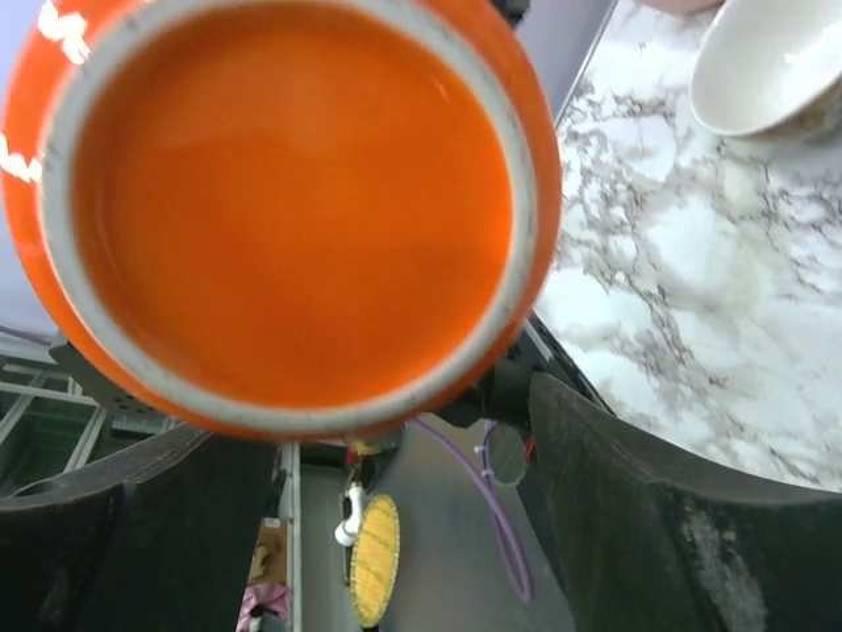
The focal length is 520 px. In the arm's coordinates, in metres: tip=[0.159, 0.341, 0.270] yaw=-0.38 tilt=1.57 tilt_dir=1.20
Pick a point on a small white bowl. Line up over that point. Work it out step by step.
Small white bowl: pixel (767, 73)
Going straight down, the gripper lands: right of the image
Error right in the image ~ 0.073 m (as if seen from straight overhead; perspective puts the point's pixel left of the landing spot)
Error up in the image ~ 0.266 m
Image right, in the arm's axes = (cos(yaw), sin(yaw)) = (cos(-0.38), sin(-0.38)) = (0.929, -0.371)
Image up, in the arm's axes = (-sin(yaw), cos(yaw)) = (0.371, 0.929)
Move = error right * image right + error up * image up = 0.073 * (0.929, -0.371) + 0.266 * (0.371, 0.929) = (0.167, 0.220) m
Goal = tip + move = (0.159, 0.341) + (0.167, 0.220) = (0.326, 0.561) m
Length of the move = sqrt(0.167**2 + 0.220**2) = 0.276 m
Already lined up (within 0.02 m)? 0.276 >= 0.02, so no
